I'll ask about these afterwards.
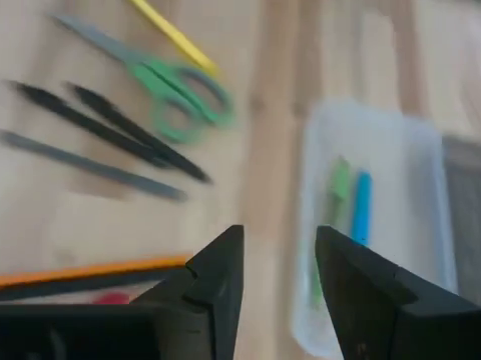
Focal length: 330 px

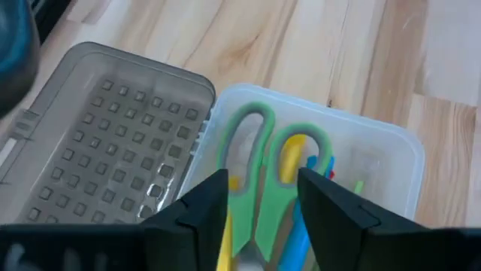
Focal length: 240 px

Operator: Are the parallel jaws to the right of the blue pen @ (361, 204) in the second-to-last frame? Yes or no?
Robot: No.
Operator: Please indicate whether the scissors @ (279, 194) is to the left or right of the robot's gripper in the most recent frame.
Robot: Right.
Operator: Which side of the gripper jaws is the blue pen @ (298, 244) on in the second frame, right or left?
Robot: Right.
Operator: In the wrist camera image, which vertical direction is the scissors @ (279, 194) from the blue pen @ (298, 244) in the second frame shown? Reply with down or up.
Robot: Up.
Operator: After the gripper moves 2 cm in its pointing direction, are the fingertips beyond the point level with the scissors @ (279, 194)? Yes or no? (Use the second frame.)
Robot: No.
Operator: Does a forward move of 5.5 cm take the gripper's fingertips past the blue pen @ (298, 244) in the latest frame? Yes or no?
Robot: Yes.
